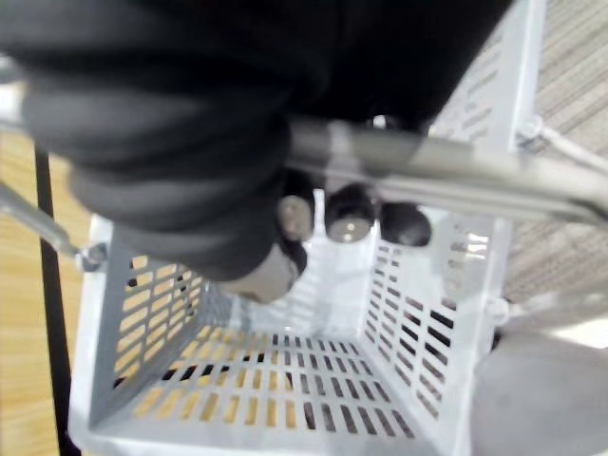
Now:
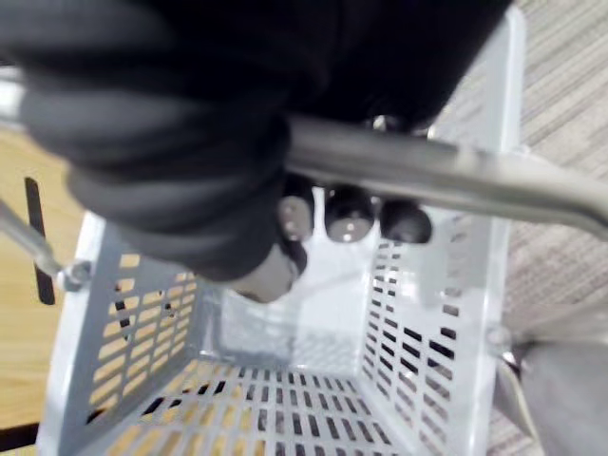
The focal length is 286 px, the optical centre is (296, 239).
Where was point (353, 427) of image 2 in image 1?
[371, 388]
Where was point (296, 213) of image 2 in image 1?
on the gripper
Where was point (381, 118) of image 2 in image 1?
on the gripper
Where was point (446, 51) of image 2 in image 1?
on the gripper
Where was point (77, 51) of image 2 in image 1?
on the gripper
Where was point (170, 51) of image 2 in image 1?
on the gripper
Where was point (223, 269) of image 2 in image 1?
on the gripper
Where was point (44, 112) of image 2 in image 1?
on the gripper
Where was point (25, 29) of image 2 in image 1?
on the gripper
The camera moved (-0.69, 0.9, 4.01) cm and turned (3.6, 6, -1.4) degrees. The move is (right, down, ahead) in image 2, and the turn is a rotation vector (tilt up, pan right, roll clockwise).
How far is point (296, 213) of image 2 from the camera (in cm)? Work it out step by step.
Match in image 1: it moves with the camera, so can't triangulate
Estimated depth ≈ 8.4 cm
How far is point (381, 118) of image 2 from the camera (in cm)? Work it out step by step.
Match in image 1: it moves with the camera, so can't triangulate
Estimated depth ≈ 8.0 cm
